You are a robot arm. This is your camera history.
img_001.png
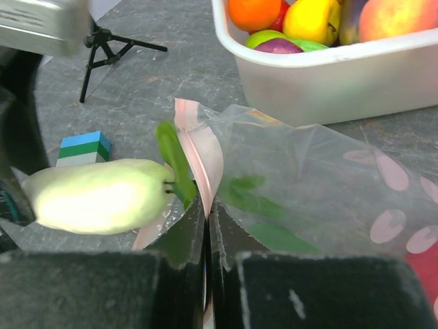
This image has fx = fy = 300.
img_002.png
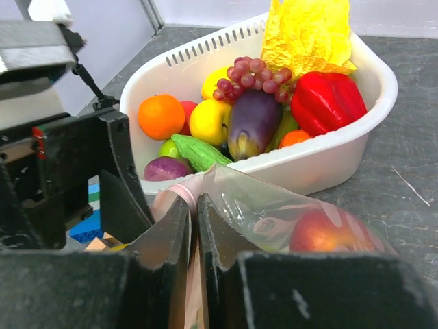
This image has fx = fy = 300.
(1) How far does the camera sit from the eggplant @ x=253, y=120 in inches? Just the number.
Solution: 15.1
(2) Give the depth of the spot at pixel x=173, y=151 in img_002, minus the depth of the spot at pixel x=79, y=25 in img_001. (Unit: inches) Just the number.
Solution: 12.6
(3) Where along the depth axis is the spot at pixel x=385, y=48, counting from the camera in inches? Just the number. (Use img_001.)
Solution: 10.4
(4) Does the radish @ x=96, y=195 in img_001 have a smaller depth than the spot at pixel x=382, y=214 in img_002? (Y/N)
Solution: Y
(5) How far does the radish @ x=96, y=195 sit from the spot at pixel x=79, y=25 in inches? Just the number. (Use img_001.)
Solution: 4.4
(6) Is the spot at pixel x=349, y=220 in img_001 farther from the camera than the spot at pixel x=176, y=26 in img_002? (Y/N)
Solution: N
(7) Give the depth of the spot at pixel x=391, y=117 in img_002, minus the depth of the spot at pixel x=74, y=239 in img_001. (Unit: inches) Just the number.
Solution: 3.5
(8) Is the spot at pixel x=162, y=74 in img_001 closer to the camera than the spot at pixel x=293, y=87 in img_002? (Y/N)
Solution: N
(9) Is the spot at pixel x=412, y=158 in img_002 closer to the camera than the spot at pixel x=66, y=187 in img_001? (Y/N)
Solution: N
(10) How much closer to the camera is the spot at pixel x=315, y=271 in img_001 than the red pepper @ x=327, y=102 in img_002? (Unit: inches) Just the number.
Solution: 12.0
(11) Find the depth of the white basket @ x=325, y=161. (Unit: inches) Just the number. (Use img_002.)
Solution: 13.6
